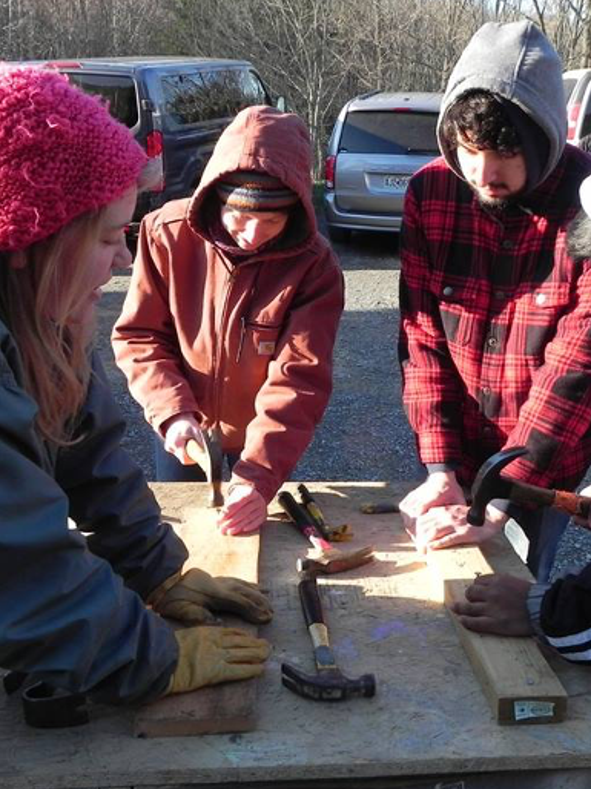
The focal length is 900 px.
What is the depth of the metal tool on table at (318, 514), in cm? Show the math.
Opposite edges: (297, 488), (350, 540)
Real size ≈ 18.3 cm
Size in pixels = sqrt((350 - 297)^2 + (540 - 488)^2) = 74 px
Depth = focal length * real size / size in pixels = 900 * 18.3 / 74 = 222.6 cm
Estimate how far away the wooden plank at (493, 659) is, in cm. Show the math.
Opposite edges: (459, 548), (540, 724)
Real size ≈ 33.1 cm
Size in pixels = sqrt((540 - 459)^2 + (724 - 548)^2) = 194 px
Depth = focal length * real size / size in pixels = 900 * 33.1 / 194 = 153.6 cm
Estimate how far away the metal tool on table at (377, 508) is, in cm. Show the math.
Opposite edges: (359, 509), (399, 507)
Real size ≈ 10.5 cm
Size in pixels = sqrt((399 - 359)^2 + (509 - 507)^2) = 40 px
Depth = focal length * real size / size in pixels = 900 * 10.5 / 40 = 236.2 cm
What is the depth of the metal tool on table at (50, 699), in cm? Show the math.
Opposite edges: (3, 685), (89, 717)
Real size ≈ 14.7 cm
Size in pixels = sqrt((89 - 3)^2 + (717 - 685)^2) = 92 px
Depth = focal length * real size / size in pixels = 900 * 14.7 / 92 = 143.8 cm
